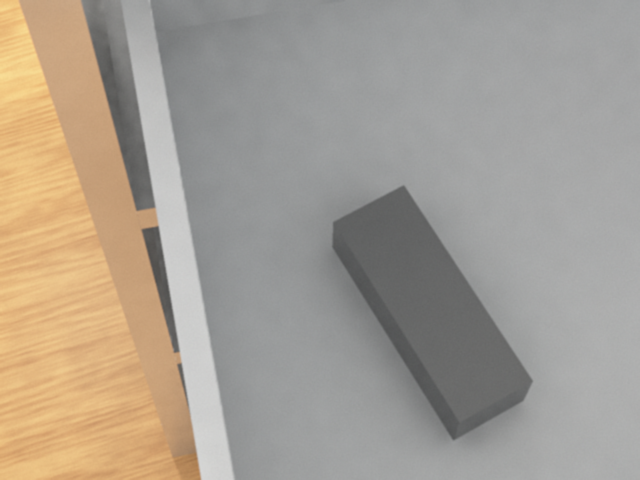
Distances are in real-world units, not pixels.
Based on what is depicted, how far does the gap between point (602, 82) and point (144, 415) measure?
0.40 metres

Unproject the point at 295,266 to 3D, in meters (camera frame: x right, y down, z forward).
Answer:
(-0.009, 0.009, 0.509)

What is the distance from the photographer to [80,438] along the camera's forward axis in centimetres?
83.0

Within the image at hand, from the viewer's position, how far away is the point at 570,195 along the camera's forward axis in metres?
0.52

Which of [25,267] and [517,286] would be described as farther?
[25,267]

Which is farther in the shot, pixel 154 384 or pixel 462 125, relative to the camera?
pixel 154 384

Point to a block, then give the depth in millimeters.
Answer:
[430, 312], 479 millimeters

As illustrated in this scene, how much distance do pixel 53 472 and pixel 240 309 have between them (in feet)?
1.18

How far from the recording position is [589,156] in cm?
52.7

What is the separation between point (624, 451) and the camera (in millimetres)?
484

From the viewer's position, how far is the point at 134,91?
0.54m

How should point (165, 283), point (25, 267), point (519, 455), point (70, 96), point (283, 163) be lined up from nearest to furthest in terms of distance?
point (70, 96)
point (519, 455)
point (283, 163)
point (165, 283)
point (25, 267)

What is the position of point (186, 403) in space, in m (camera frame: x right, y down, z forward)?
(-0.069, 0.084, 0.739)

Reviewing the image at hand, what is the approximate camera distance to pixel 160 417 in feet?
2.47

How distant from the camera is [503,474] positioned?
48.0 centimetres

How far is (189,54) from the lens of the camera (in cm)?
54.3

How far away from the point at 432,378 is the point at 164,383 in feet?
0.85

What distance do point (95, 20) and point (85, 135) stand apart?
1.46 inches
